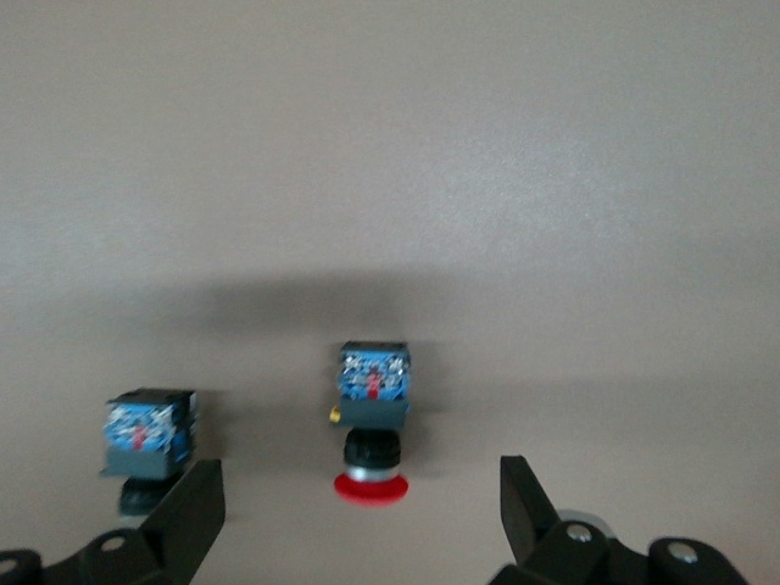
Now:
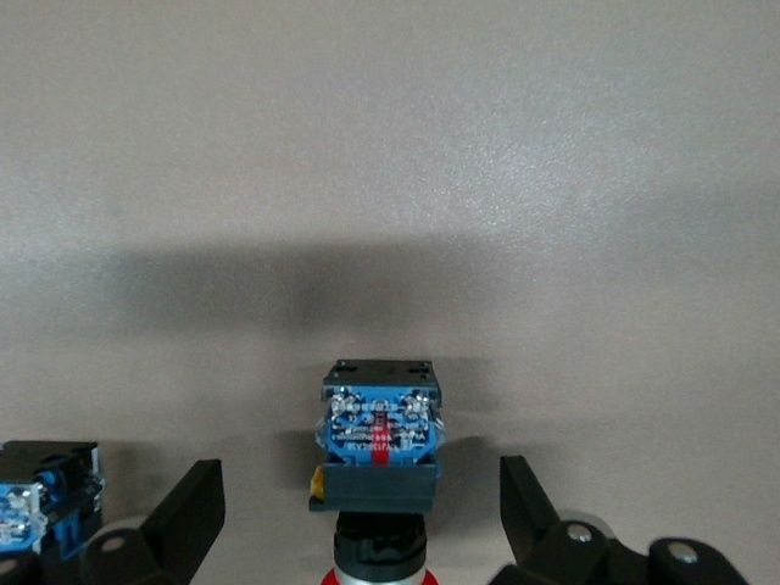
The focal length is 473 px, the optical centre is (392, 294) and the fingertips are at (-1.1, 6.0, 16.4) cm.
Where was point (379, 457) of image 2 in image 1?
[372, 395]
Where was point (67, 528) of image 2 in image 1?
[180, 439]
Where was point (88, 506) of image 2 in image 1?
[187, 431]
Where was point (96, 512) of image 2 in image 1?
[191, 436]
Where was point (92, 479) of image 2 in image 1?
[190, 414]
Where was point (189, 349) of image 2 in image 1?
[254, 334]
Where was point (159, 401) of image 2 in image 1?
[234, 365]
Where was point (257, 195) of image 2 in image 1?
[302, 237]
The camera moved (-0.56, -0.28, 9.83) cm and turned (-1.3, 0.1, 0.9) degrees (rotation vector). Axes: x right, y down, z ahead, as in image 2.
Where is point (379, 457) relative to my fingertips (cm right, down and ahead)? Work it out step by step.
Same point in image 1: (372, 395)
Lens distortion: small
With the camera's turn undone = (372, 395) rotated by (1.3, -0.1, -0.9) degrees = (373, 384)
Disparity in y = 384 − 457 = -73 px
Pixels from centre = 384 − 294 = 90 px
Depth = (focal length × move down − pixels from centre × move ahead) ÷ disparity = (473 × (-0.28) − 90 × 9.83) ÷ (-73) = (-132.44 − 884.7) ÷ (-73) = -1017.14 ÷ (-73) = 13.9 cm
Right of the camera = (x − centre x) × depth ÷ focal length = (379 − 392) × 13.9 ÷ 473 = -0.4 cm
Down from the camera = (y − centre y) × depth ÷ focal length = (457 − 294) × 13.9 ÷ 473 = 4.8 cm
From the fingertips = (right, down, depth) − fingertips = (-0.4, 4.8, 13.9) − (-1.1, 6.0, 16.4) = (0.7, -1.2, -2.5) cm
Is that point where the fingertips would close? maybe
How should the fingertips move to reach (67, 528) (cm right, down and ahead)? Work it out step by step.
Same point in image 1: (180, 439)
Lens distortion: small
With the camera's turn undone = (180, 439) rotated by (1.3, -0.1, -0.9) degrees = (183, 431)
Disparity in x = 183 − 67 = 116 px
Pixels from centre = 183 − 392 = -209 px
Depth = (focal length × move right − pixels from centre × move ahead) ÷ disparity = (473 × (-0.56) − (-209) × 9.83) ÷ 116 = (-264.88 − (-2054.47)) ÷ 116 = 1789.59 ÷ 116 = 15.4 cm
Right of the camera ≈ -10.7 cm
Down from the camera ≈ 7.8 cm
From the fingertips = (right, down, depth) − fingertips = (-10.7, 7.8, 15.4) − (-1.1, 6.0, 16.4) = (-9.6, 1.8, -1.0) cm
Is that point where the fingertips would close? no
